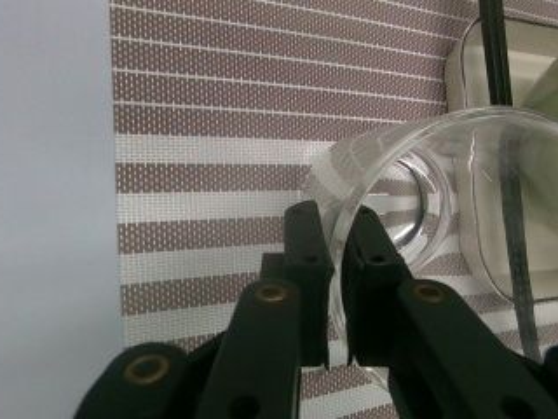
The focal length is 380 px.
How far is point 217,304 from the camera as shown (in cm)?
15.2

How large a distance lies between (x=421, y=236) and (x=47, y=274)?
163 mm

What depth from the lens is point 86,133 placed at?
5.54 inches

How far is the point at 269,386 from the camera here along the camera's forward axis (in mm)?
52

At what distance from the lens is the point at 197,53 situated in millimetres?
157

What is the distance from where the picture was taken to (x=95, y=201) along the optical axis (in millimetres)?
140

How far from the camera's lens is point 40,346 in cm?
13.1

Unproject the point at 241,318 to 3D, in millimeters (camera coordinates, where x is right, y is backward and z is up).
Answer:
(-7, -67, -19)

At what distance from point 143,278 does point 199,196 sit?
0.124 feet

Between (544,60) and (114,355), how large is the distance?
10.98 inches

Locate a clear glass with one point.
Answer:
[485,217]

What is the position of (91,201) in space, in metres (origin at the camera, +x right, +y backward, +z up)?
(-0.068, -0.140, 0.003)

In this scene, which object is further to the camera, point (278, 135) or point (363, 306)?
point (278, 135)

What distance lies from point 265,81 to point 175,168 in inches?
2.20

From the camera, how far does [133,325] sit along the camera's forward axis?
14.1 cm

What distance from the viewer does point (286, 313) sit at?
6.8cm

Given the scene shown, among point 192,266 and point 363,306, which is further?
point 192,266

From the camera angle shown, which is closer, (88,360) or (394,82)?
(88,360)
